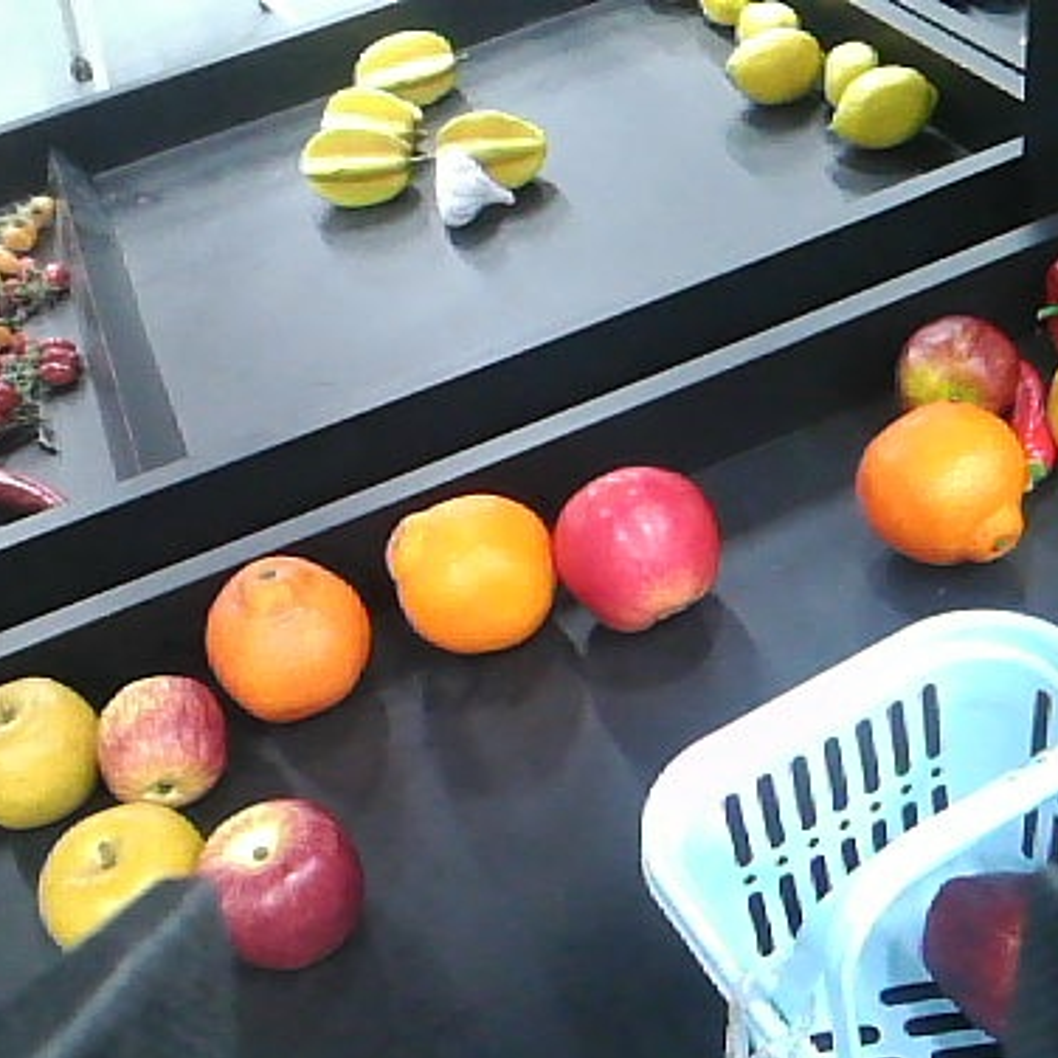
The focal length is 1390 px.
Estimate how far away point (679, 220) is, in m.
1.15
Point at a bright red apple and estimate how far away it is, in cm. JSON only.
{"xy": [637, 536], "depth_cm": 75.8}
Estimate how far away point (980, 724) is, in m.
0.59
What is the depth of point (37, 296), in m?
1.23
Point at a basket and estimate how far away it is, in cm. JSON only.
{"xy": [974, 744], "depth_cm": 60.3}
